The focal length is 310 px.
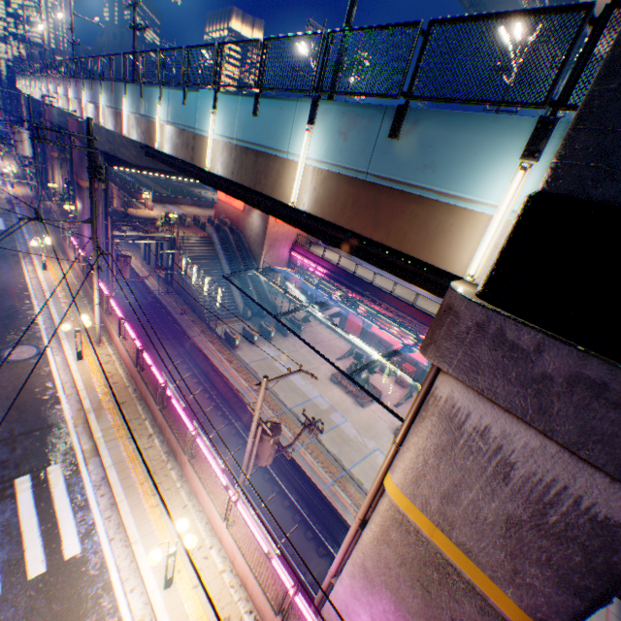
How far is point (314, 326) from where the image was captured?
3631 centimetres

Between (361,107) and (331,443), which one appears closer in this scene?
(361,107)

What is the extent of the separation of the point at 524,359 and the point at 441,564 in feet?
14.4

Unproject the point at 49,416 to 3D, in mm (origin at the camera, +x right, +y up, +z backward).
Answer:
(-9797, -3981, -11633)

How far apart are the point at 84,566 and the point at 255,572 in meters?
4.56

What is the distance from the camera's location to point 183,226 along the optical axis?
37.6m

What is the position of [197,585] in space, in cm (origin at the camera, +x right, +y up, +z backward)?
(-298, -724, -817)

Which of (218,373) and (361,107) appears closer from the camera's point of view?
(361,107)

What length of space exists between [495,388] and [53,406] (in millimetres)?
14975

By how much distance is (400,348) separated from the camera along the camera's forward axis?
20.7m

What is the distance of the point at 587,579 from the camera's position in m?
4.26

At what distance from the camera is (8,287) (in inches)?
720

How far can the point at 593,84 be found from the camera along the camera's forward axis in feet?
12.2

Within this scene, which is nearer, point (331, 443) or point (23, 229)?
point (331, 443)

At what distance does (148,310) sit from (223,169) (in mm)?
26415

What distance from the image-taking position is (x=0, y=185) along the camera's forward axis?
116 feet

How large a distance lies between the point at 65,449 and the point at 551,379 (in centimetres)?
1392

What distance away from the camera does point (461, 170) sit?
5379 millimetres

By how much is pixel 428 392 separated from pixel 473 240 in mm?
2971

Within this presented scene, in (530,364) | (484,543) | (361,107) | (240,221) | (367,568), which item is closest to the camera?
(530,364)

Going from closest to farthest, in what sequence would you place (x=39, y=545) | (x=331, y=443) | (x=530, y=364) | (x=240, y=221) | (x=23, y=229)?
(x=530, y=364)
(x=39, y=545)
(x=331, y=443)
(x=23, y=229)
(x=240, y=221)

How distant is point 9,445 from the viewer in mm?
10352

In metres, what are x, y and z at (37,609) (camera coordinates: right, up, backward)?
(-6.37, -6.98, -7.24)
